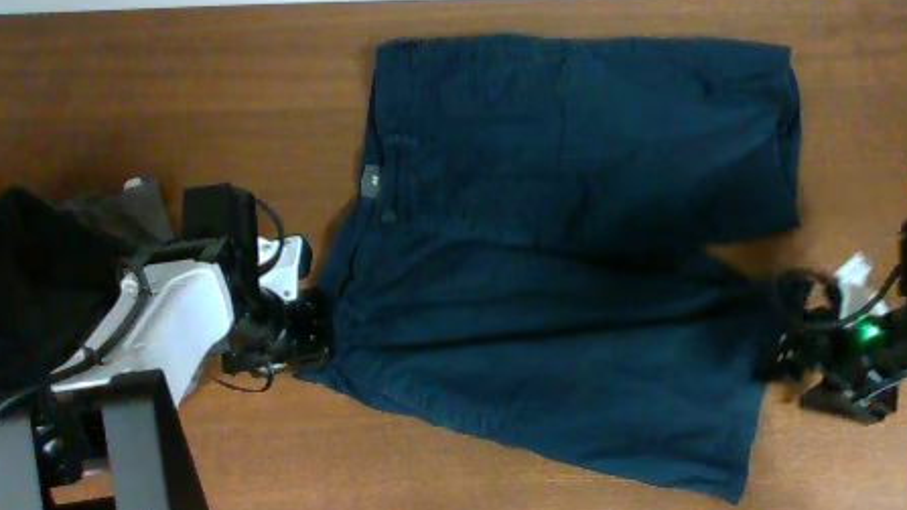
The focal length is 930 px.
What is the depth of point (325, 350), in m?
0.830
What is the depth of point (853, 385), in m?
0.801
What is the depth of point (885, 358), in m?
0.770
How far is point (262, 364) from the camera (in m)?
0.838
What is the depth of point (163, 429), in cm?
47.6
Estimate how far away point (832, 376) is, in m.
0.792
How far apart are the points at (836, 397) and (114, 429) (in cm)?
58.8
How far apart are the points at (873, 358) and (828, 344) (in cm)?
4.0
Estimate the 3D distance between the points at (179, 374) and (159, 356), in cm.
3.5
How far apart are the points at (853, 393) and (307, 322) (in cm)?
48.9
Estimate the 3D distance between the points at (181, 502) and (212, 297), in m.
0.190
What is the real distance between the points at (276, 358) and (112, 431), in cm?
35.9
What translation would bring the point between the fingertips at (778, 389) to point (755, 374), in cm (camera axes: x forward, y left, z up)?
-2.3, 2.7, 1.6
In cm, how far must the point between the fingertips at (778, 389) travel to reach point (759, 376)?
4.3
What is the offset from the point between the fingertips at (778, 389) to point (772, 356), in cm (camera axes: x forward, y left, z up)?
-3.0, 1.3, 3.4
